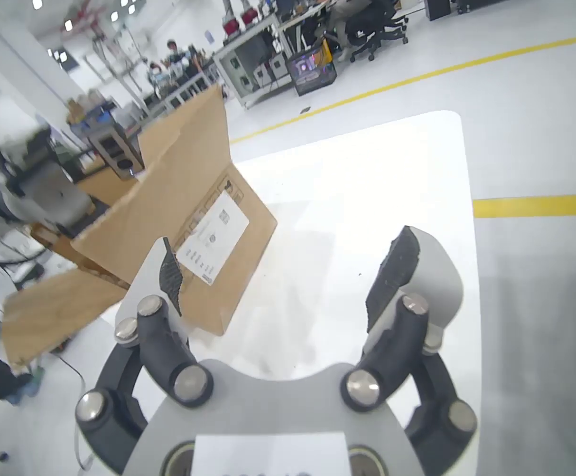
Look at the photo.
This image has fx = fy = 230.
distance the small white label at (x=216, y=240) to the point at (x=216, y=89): 0.234 metres
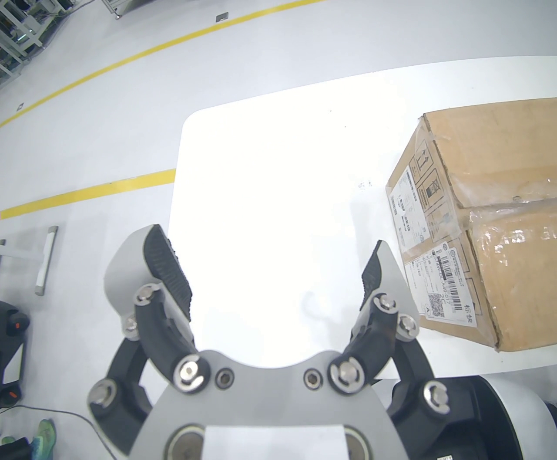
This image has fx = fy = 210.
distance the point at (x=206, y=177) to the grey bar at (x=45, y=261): 1.636 metres
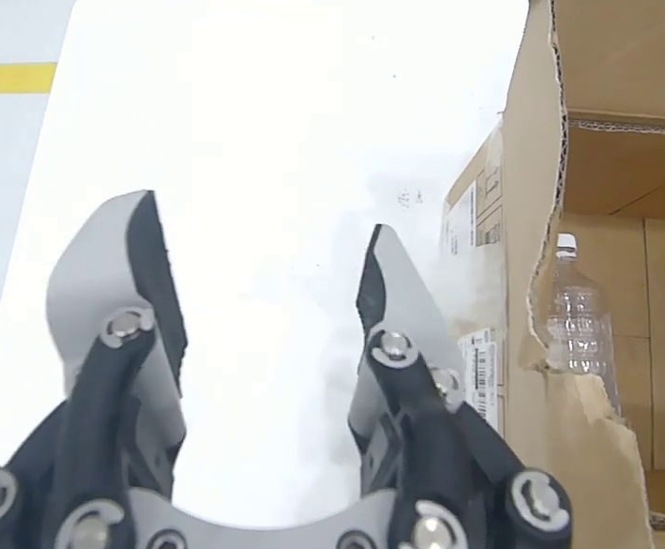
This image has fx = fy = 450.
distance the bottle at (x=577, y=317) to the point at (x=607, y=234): 0.113 metres
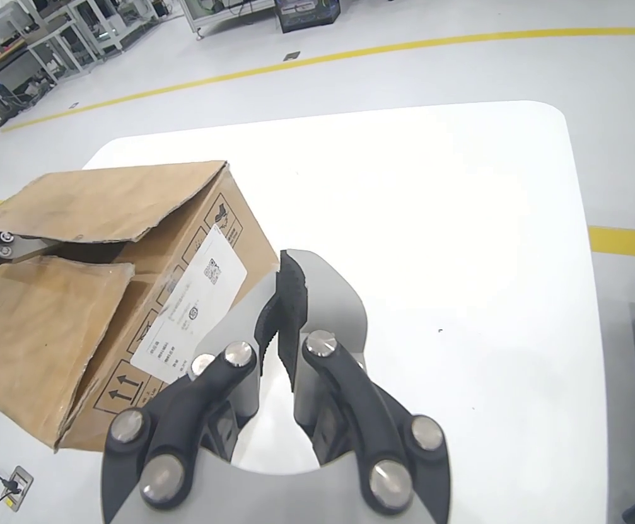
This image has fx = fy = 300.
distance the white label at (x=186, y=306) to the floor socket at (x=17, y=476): 1.357 metres
